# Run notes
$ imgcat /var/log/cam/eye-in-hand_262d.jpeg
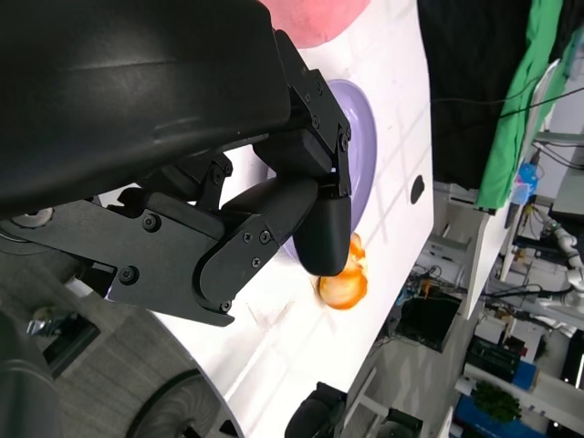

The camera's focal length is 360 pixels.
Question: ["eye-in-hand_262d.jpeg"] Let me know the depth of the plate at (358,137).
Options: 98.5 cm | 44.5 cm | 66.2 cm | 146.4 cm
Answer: 44.5 cm

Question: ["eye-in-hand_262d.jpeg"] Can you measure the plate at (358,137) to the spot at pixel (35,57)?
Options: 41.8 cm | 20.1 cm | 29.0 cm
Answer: 41.8 cm

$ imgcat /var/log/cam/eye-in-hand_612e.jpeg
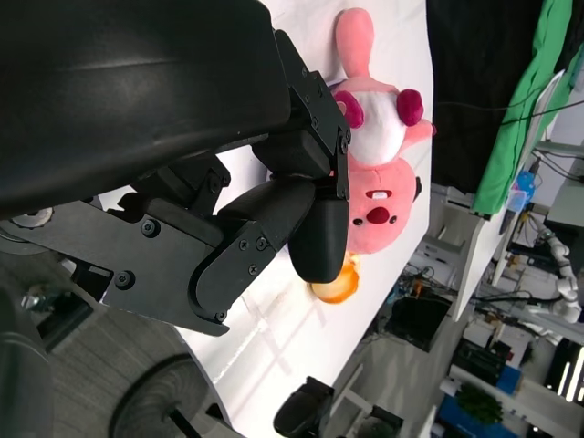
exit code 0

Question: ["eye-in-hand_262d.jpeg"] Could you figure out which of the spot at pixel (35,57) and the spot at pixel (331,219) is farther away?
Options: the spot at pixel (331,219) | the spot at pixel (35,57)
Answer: the spot at pixel (331,219)

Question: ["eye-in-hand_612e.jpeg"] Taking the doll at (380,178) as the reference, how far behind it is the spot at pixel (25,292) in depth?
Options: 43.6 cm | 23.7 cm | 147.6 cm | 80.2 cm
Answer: 43.6 cm

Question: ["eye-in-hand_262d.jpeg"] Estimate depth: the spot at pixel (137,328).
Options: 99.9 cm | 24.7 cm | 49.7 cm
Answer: 99.9 cm

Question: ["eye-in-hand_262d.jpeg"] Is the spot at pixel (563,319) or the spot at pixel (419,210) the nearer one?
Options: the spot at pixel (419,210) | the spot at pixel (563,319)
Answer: the spot at pixel (419,210)

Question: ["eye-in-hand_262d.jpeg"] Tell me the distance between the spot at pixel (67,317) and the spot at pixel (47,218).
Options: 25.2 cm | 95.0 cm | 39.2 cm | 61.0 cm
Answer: 95.0 cm

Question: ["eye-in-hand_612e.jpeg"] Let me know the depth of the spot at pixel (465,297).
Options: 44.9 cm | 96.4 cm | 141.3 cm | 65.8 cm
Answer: 141.3 cm

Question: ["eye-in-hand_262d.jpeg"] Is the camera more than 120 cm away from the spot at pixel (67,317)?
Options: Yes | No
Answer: No

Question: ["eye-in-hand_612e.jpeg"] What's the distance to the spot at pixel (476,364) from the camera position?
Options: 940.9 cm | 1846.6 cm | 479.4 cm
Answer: 479.4 cm

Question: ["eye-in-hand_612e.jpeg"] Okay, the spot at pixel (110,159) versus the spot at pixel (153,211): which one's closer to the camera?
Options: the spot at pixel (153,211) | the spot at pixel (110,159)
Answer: the spot at pixel (110,159)

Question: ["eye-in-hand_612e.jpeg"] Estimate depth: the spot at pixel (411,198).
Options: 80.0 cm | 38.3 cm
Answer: 38.3 cm

